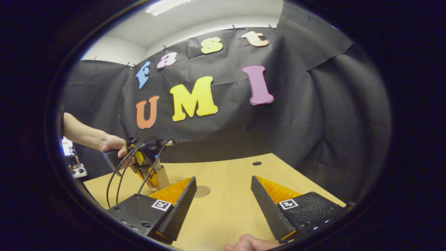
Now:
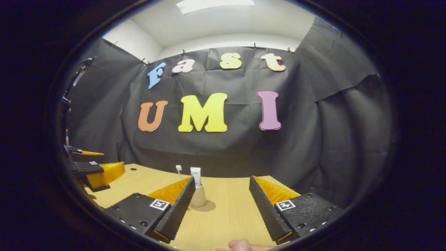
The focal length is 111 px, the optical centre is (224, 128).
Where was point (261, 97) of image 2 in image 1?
[247, 72]
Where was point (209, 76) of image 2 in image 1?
[192, 64]
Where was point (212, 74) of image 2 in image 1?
[195, 60]
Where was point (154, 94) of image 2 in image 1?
[146, 92]
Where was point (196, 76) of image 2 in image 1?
[180, 66]
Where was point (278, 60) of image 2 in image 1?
[260, 37]
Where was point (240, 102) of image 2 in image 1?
[227, 81]
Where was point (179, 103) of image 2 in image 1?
[169, 94]
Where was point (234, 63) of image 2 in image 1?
[215, 46]
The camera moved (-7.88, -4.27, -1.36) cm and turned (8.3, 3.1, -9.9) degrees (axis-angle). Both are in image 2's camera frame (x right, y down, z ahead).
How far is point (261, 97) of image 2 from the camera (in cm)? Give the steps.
In image 1: (247, 72)
Lens distortion: too large to triangulate
Depth by eye ≈ 69.5 cm
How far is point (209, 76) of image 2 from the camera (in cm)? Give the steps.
In image 1: (192, 64)
Lens distortion: too large to triangulate
Depth by eye ≈ 85.2 cm
